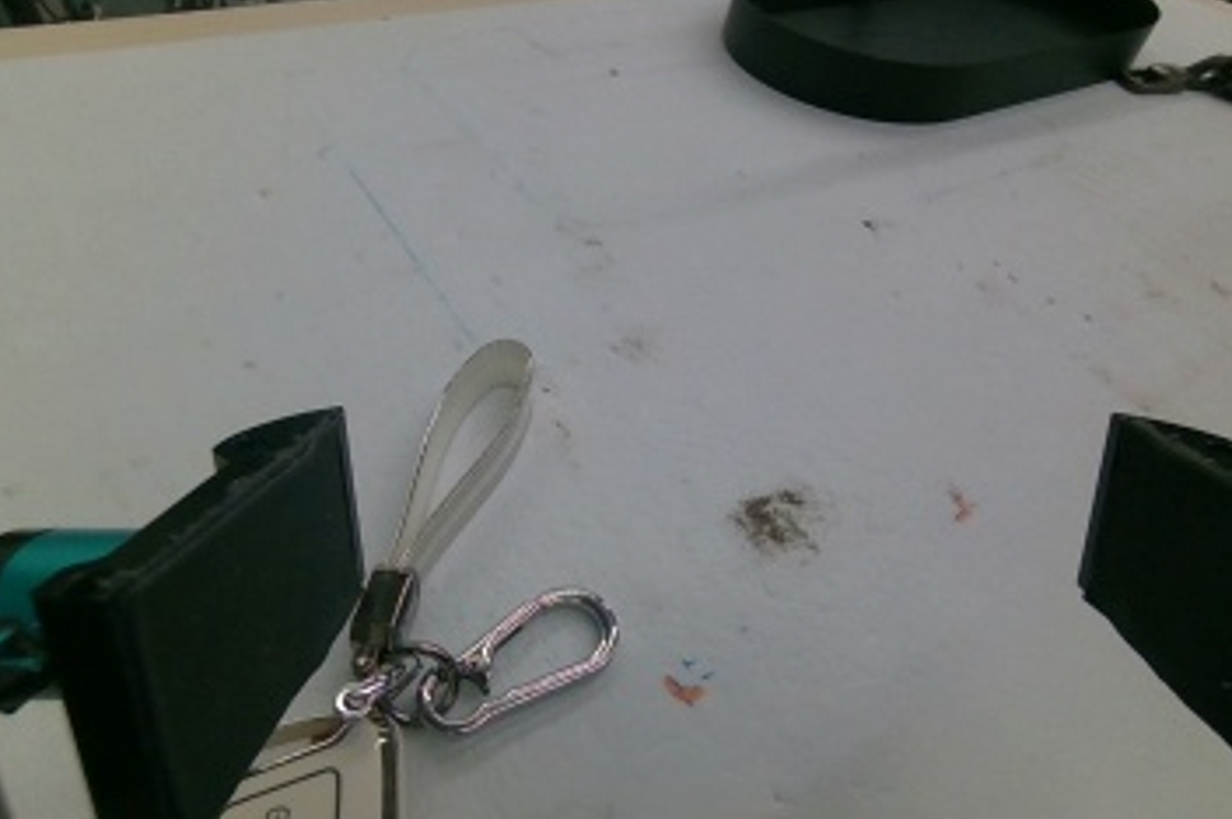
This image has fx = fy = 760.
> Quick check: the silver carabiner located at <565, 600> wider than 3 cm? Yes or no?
No.
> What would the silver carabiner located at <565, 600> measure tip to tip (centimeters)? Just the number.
4.5
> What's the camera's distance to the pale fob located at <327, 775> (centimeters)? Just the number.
14.4
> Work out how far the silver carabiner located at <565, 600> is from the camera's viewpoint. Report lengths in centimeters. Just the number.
17.6
